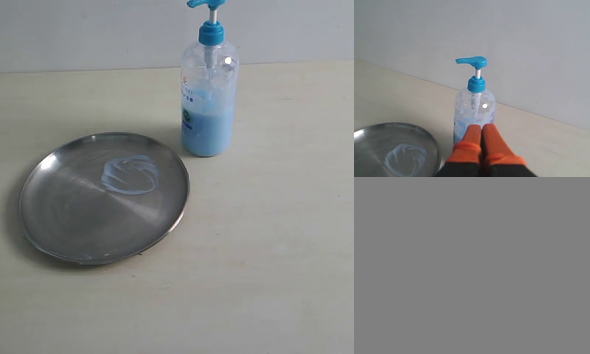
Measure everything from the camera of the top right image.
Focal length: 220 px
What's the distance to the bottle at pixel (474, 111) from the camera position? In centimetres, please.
I'd estimate 43.5 centimetres.
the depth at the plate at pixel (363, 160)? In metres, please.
0.534 metres, roughly.
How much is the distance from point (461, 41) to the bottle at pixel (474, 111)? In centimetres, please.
Roughly 35.6 centimetres.
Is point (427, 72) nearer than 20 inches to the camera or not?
No
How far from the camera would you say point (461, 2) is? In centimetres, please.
I'd estimate 65.9 centimetres.
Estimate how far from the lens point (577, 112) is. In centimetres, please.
Roughly 65.0 centimetres from the viewpoint.
